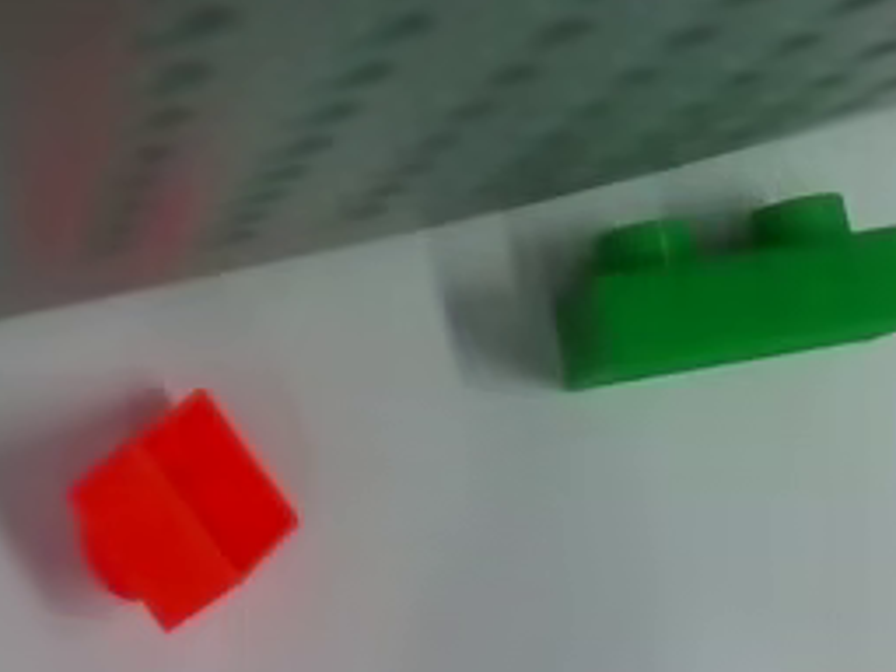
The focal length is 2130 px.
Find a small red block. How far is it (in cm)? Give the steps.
Position in the image: (180, 512)
Edge pixels: (98, 577), (254, 459)
Apparent size = √((254 - 98)² + (577 - 459)²) = 196 px
Physical size ≈ 1.8 cm
Depth = focal length · physical size / apparent size = 2130 · 1.8 / 196 = 19.6 cm
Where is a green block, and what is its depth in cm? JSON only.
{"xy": [656, 302], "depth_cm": 19.7}
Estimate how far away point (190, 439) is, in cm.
19.3
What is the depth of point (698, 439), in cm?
20.8
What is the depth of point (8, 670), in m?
0.20
